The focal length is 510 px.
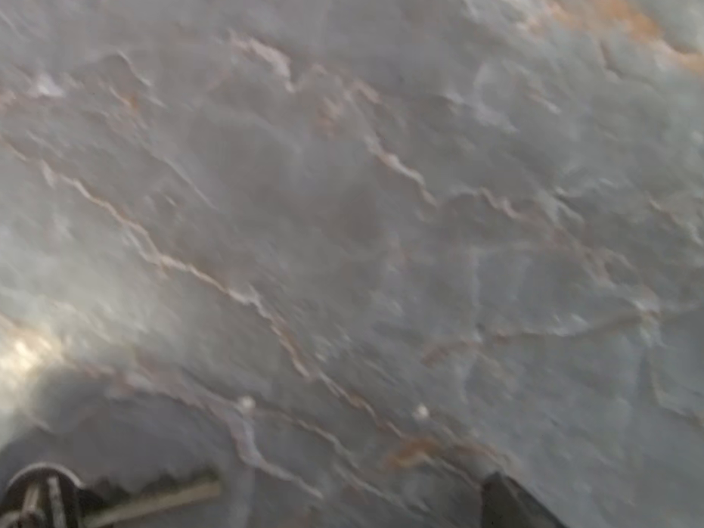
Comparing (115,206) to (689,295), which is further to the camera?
(689,295)

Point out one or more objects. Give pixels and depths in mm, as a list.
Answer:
- key [70, 513]: 92 mm

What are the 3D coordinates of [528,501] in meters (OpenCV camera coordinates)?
(0.027, 0.036, 0.095)

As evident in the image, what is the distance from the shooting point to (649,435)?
11.8 centimetres

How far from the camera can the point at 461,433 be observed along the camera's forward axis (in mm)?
109

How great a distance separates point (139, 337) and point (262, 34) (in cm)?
6.0

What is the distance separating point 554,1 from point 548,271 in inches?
1.93

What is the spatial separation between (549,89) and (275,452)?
0.278 ft

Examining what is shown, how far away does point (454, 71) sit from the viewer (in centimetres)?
10.3

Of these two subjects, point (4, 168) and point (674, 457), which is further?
point (674, 457)

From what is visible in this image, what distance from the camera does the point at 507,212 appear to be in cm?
10.8

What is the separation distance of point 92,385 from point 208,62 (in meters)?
0.062

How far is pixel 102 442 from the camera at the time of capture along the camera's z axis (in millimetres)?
93

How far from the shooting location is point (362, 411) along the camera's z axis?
4.10 inches

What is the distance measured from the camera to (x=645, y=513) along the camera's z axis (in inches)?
4.69

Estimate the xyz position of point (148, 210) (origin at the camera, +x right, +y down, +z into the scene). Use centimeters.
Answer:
(-3.9, -1.0, 9.1)

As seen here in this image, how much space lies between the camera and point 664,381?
11.8cm

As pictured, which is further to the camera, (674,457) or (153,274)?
(674,457)
